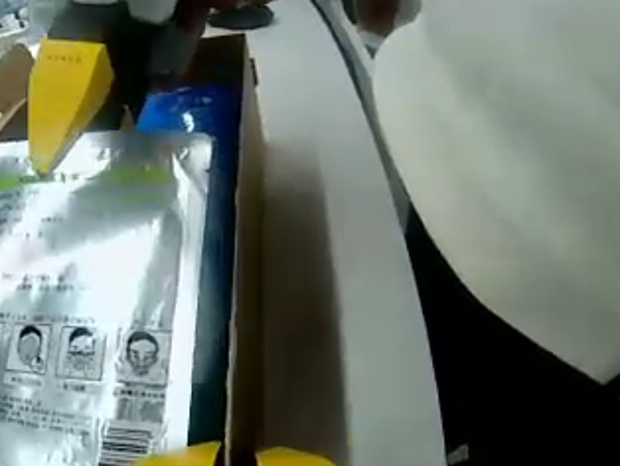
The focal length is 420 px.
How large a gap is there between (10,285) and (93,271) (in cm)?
3.3

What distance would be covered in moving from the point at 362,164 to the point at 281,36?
28.2 centimetres

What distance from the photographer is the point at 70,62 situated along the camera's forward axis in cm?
12.2

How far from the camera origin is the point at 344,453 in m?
0.17

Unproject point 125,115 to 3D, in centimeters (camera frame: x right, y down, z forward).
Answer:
(-7.7, -5.2, 16.3)

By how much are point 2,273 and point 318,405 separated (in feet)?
0.48

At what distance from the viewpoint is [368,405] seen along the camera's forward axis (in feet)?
0.59

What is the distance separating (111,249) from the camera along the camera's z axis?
12.7cm

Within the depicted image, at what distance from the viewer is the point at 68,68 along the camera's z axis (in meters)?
0.12

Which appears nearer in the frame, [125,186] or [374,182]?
[125,186]

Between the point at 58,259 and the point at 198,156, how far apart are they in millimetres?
62

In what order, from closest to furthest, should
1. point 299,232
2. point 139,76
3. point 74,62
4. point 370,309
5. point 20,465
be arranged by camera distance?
point 20,465, point 74,62, point 139,76, point 370,309, point 299,232

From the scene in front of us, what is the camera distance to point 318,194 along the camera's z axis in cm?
27.9

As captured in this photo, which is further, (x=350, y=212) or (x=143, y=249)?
(x=350, y=212)

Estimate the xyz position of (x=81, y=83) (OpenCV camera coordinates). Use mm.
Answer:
(-76, -54, 122)

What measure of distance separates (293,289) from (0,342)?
0.15 m

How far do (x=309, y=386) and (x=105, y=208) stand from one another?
121 mm

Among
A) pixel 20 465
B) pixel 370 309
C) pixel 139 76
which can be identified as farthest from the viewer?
pixel 370 309

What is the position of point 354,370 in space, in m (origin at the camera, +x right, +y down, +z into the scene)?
(0.023, 0.065, 0.193)

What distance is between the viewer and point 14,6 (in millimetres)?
2795

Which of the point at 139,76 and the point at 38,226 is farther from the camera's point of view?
the point at 139,76

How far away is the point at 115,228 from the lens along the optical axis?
0.13m

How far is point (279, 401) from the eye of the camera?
182 millimetres
